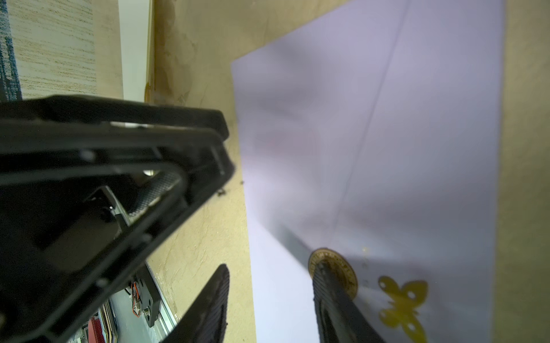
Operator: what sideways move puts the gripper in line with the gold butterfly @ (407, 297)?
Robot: About 5.2 centimeters to the right.
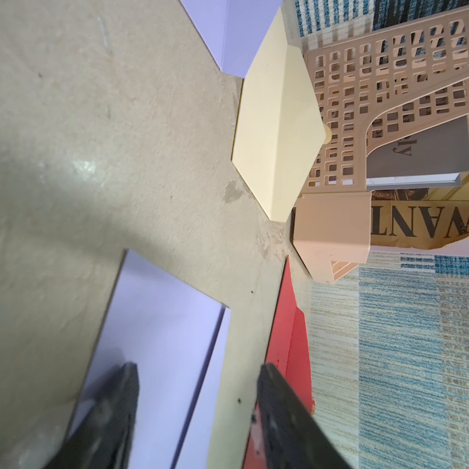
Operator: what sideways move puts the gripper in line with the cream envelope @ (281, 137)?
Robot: About 7.8 centimeters to the right.
